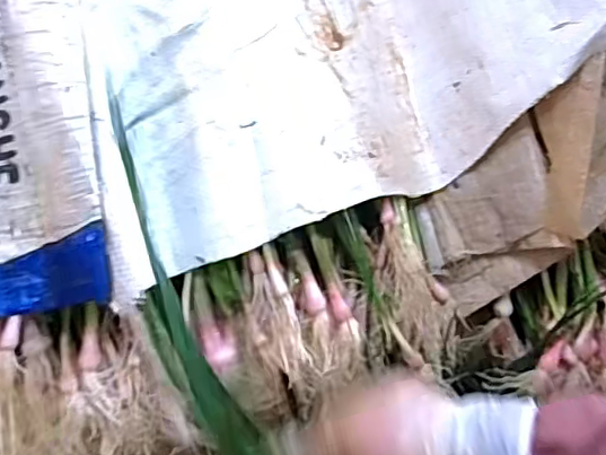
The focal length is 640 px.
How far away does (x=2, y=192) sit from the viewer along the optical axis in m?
0.444

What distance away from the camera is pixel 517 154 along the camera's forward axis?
48.7 cm

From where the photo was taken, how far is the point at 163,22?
1.624ft

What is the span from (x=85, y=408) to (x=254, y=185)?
175 millimetres

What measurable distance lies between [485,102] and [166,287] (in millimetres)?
276

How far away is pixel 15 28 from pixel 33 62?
0.027m

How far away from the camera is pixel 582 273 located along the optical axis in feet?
1.622

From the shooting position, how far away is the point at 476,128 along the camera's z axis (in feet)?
1.646

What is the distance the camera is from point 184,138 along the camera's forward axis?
0.478m

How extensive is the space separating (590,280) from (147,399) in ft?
1.091

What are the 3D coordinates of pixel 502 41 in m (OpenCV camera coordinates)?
(0.162, -0.151, 0.487)

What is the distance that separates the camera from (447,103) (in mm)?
536

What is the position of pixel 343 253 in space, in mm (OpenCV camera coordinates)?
(33, 16, 507)

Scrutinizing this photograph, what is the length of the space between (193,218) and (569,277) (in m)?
0.288

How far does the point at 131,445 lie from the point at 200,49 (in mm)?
280

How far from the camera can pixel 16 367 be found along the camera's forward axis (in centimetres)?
42.4

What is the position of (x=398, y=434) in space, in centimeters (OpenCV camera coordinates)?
(6.0, 11.9, 41.2)

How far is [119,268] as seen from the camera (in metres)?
0.411
